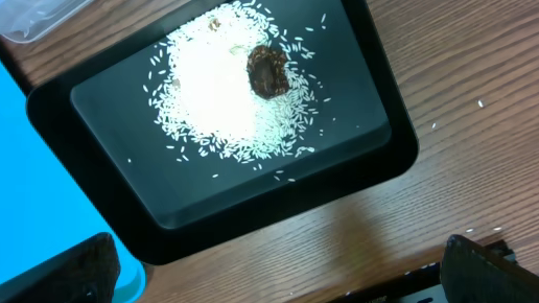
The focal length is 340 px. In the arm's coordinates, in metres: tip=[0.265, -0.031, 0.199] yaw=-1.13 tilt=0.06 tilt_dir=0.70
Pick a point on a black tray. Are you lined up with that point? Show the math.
Black tray: pixel (174, 211)
Spot straight below the gripper: (283, 82)
Offset right in the image ≈ -0.108 m
Offset up in the image ≈ -0.135 m
Image right, in the arm's axes = (cos(yaw), sin(yaw)) = (cos(-1.13), sin(-1.13)) = (0.427, -0.904)
Image up, in the arm's axes = (-sin(yaw), cos(yaw)) = (0.904, 0.427)
Move = offset right · image right + offset up · image up = -0.108 · (0.427, -0.904) + (-0.135) · (0.904, 0.427) = (-0.168, 0.040) m
Target = tip + move = (0.265, -0.031) + (-0.168, 0.040) = (0.097, 0.009) m
Length of the move = √((-0.168)² + 0.040²) = 0.173 m
Lined up (within 0.02 m)? 0.173 ≥ 0.02, so no
